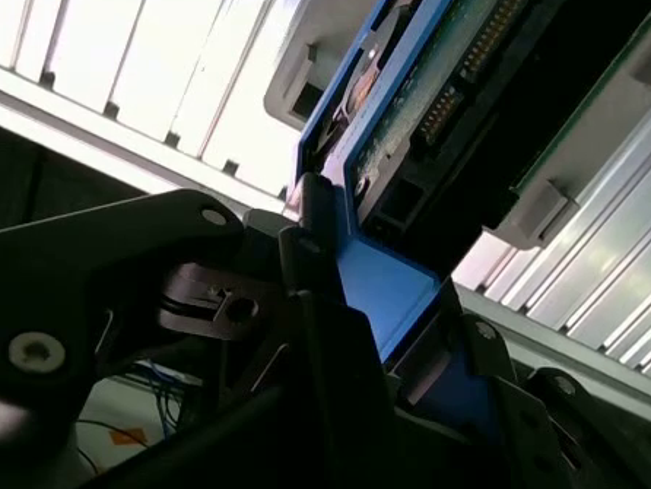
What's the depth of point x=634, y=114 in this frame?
Approximately 35.5cm.
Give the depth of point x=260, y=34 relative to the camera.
It's about 33.8cm away.
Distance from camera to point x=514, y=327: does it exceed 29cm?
Yes
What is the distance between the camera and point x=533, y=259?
41.0cm, roughly.
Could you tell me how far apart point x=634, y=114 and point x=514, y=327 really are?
Just about 17.0cm.
